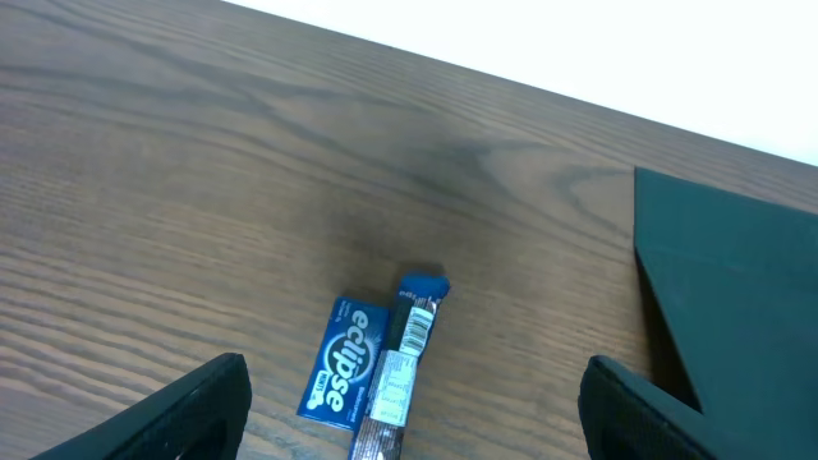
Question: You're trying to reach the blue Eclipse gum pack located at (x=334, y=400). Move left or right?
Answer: left

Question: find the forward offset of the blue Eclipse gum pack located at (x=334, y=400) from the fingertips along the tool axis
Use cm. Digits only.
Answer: 10.8

